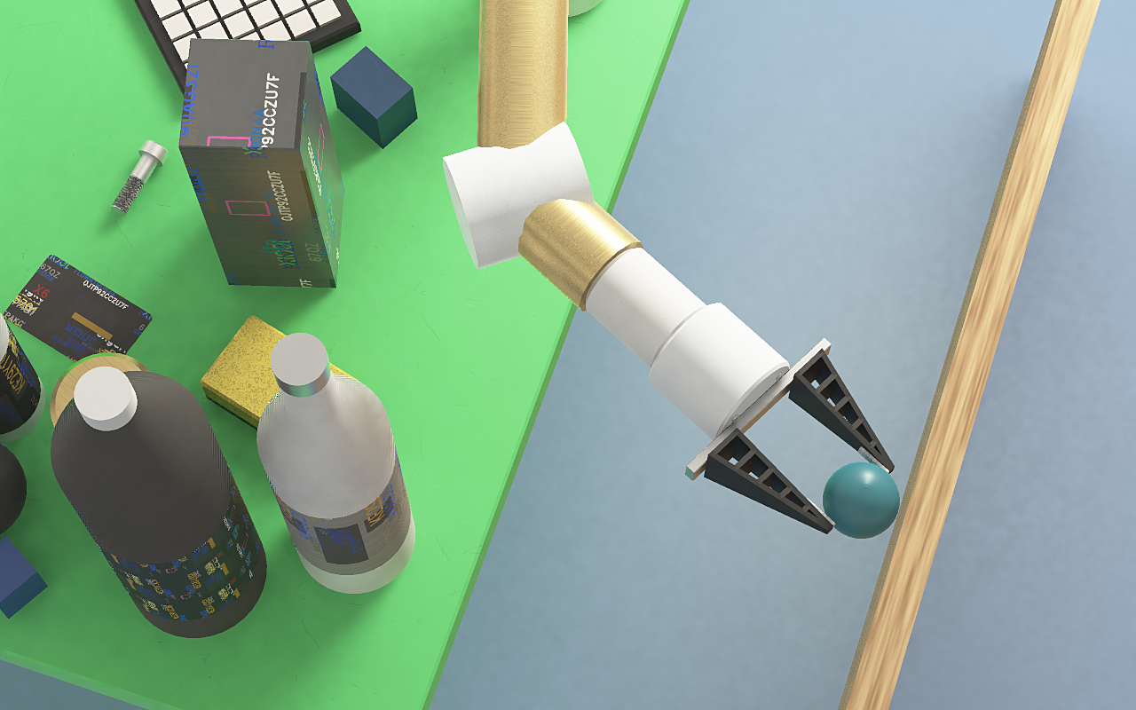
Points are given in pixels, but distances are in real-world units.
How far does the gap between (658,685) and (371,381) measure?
0.67 m

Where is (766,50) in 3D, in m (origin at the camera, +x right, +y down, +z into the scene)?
(0.194, -0.298, 2.433)

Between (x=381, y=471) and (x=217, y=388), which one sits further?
(x=217, y=388)

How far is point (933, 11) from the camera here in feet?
8.02

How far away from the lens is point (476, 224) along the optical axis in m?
1.33

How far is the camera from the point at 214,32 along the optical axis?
1.71 meters

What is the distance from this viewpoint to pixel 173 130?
1698 mm

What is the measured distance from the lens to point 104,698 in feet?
7.22

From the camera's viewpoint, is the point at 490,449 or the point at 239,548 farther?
the point at 490,449

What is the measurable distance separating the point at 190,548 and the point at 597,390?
92.4cm

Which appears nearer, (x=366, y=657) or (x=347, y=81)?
(x=366, y=657)

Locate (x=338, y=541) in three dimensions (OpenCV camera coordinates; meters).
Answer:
(-0.136, 0.111, 1.472)

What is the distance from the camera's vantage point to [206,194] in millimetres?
1525

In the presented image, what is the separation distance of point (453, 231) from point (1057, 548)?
2.662ft

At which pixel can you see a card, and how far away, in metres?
(75,312), 1.647 metres

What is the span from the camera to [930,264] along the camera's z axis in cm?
234.3

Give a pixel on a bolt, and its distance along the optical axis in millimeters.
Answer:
(139, 175), 1669 millimeters

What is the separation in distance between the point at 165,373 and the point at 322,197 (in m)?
0.17

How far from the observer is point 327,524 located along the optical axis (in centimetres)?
144.2
